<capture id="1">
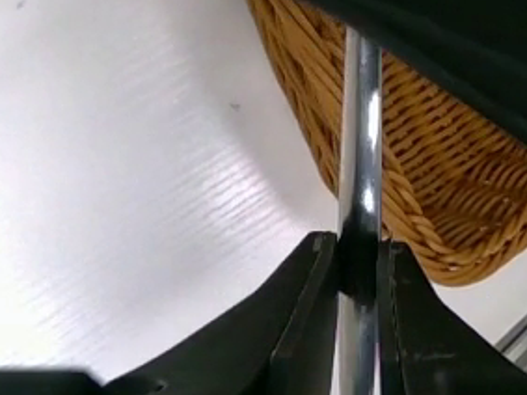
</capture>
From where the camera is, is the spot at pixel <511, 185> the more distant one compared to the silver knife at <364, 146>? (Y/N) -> Y.
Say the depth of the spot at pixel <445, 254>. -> Maybe 11.3 in.
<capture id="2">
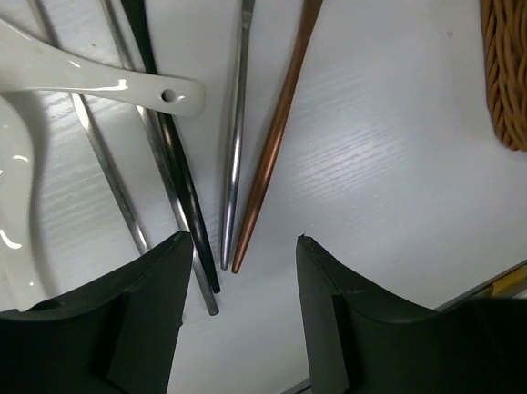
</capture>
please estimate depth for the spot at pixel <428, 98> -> About 8.7 in.
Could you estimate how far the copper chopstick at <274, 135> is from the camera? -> Roughly 7.7 in from the viewpoint.
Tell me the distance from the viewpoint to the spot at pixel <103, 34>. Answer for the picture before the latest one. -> Depth: 10.7 in.
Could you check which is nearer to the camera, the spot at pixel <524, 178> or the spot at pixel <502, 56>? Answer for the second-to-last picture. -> The spot at pixel <502, 56> is nearer the lens.
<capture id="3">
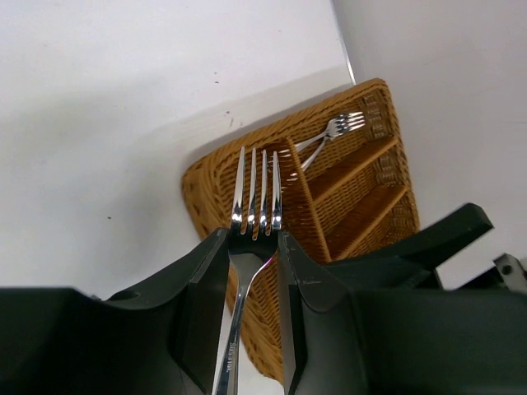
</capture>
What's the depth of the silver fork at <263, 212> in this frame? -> It's about 5.8 in away.
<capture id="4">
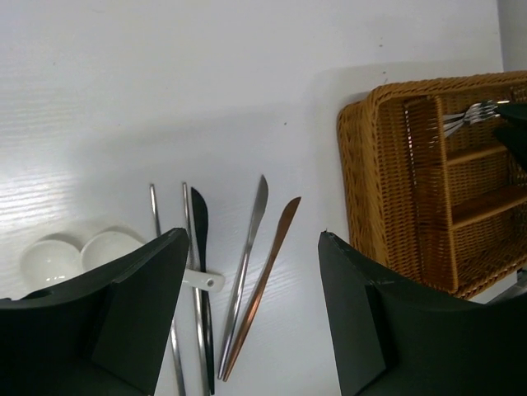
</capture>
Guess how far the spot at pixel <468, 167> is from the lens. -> I'd estimate 20.1 in.
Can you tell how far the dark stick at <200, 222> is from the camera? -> The depth is 12.5 in.
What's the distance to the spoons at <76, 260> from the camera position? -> 10.1 in, roughly.
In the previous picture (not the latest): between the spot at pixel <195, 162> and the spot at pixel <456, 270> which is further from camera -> Probably the spot at pixel <456, 270>.
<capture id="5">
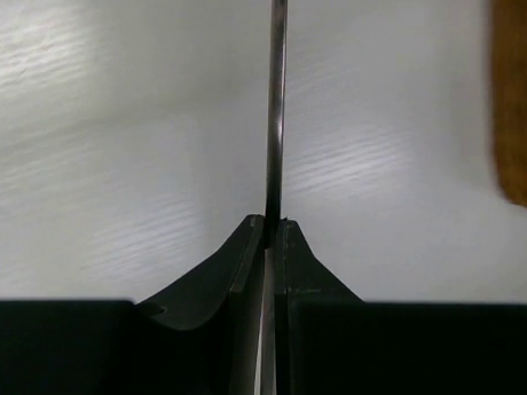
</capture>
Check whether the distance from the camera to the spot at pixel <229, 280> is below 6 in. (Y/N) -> Y.
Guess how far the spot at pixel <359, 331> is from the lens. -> About 1.3 in.
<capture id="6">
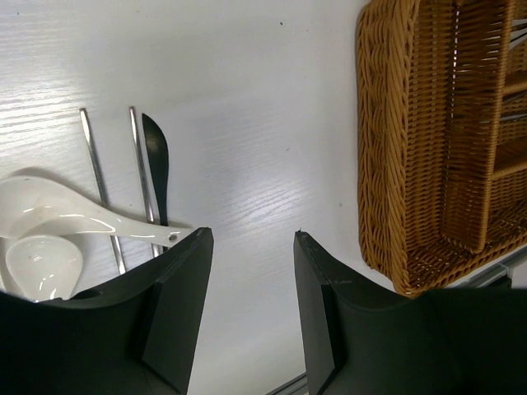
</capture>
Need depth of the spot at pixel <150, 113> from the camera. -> Roughly 8.9 in from the viewpoint.
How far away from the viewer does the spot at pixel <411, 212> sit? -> Looks like 14.4 in.
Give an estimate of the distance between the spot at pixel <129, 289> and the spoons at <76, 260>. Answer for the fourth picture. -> Just about 8.0 in.
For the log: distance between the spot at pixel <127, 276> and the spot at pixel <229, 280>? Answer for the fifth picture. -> Close to 6.2 in.
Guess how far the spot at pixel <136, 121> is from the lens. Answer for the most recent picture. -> Roughly 8.8 in.
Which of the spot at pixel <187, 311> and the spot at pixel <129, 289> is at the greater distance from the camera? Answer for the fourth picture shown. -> The spot at pixel <187, 311> is the more distant one.
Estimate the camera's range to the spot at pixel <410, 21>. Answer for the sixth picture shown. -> Around 8.8 in.
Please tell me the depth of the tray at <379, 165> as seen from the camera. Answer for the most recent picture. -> It's roughly 11.4 in from the lens.
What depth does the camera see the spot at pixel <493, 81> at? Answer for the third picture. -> Roughly 19.2 in from the viewpoint.
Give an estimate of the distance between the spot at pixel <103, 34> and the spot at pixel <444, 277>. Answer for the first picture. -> ~6.4 in
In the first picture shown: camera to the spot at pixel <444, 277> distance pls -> 11.8 in or so.
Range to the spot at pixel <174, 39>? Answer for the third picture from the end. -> Its depth is about 11.7 in.
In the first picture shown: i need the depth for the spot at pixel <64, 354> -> Roughly 11.5 in from the viewpoint.
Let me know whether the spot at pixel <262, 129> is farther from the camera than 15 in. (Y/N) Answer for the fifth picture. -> N.
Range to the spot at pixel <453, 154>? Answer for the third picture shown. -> Approximately 22.5 in.
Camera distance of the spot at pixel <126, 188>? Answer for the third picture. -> 11.1 in or so.
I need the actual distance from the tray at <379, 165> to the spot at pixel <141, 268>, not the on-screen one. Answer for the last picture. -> About 9.6 in, straight-line.
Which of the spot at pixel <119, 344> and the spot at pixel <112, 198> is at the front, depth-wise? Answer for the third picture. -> Pretty sure it's the spot at pixel <119, 344>.
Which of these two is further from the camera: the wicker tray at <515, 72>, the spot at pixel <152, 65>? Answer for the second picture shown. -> It's the wicker tray at <515, 72>.
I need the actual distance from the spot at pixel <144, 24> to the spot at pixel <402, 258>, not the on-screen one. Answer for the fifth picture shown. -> About 7.9 in apart.
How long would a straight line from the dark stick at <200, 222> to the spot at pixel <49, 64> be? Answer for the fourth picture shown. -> ~7.1 in
